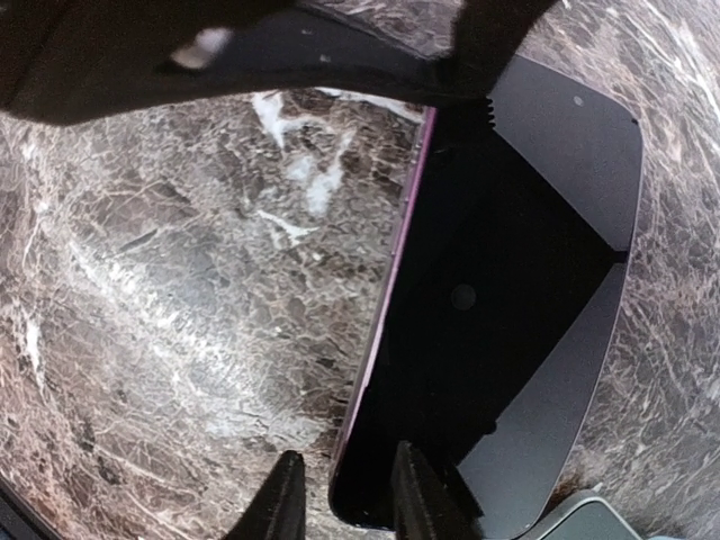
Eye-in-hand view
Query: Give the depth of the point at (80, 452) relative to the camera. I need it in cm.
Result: About 11.3 centimetres.
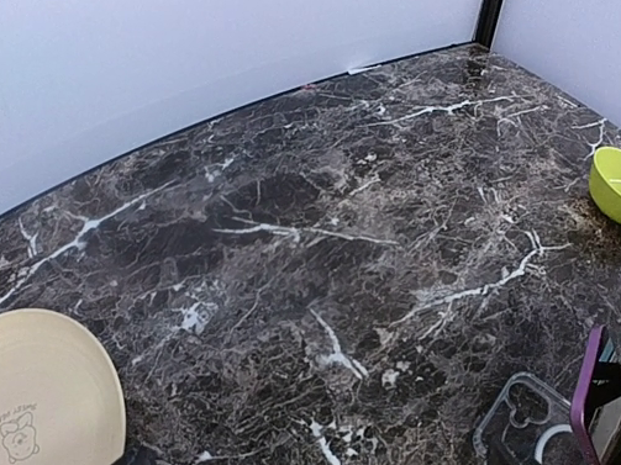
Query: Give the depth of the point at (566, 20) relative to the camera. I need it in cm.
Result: About 62.7 centimetres.
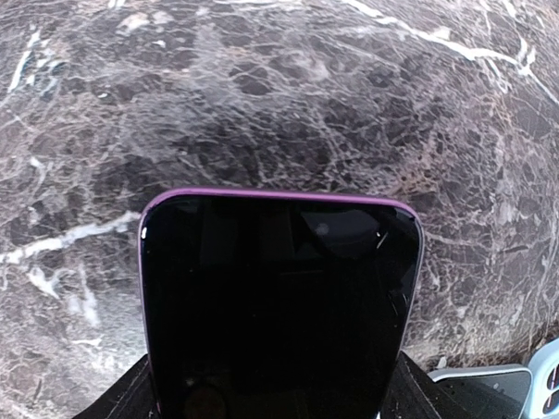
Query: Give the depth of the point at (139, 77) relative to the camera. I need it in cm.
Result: About 12.3 centimetres.
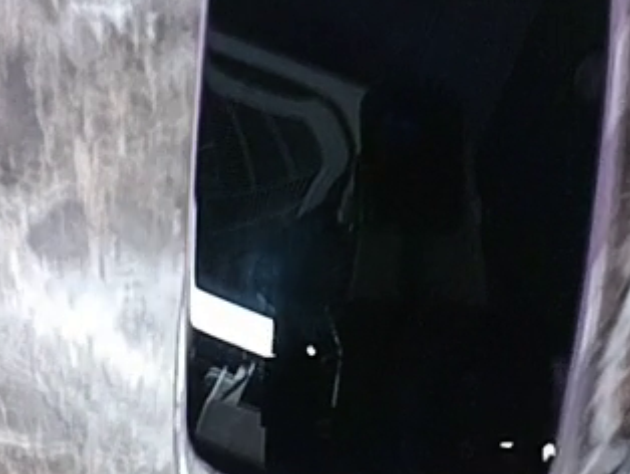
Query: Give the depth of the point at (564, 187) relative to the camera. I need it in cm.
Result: About 11.3 centimetres.
